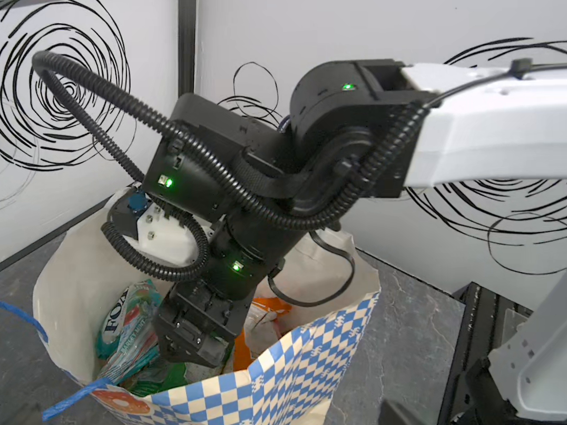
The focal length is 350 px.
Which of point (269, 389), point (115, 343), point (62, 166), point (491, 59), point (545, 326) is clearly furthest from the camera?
point (62, 166)

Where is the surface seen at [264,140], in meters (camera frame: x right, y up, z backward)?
(-0.015, 0.045, -0.240)

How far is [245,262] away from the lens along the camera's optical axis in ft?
0.883

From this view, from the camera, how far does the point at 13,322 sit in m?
0.495

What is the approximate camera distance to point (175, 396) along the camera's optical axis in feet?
0.787

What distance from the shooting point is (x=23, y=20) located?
490 millimetres

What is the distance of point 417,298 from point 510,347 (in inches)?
11.66

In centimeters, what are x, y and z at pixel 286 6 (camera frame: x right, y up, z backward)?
(-0.1, 36.8, -69.1)

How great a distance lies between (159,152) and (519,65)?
21.3 centimetres

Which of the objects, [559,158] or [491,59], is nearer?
[559,158]

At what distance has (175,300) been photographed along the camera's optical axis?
27.5cm

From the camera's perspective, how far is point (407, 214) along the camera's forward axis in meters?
0.771

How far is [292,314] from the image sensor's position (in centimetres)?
45.1

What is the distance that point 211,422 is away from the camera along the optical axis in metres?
0.252

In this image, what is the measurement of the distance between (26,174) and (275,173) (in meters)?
0.602

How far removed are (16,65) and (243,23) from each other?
44.8cm

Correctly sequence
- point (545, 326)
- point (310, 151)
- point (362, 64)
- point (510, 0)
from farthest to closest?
point (510, 0) → point (545, 326) → point (362, 64) → point (310, 151)

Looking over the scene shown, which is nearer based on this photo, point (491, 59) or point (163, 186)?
point (163, 186)

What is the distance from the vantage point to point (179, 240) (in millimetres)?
257

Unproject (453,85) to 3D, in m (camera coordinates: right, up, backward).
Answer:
(0.088, 0.064, -0.215)

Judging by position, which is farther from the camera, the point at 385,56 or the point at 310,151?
the point at 385,56

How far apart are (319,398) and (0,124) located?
62.4cm

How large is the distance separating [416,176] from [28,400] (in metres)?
0.537
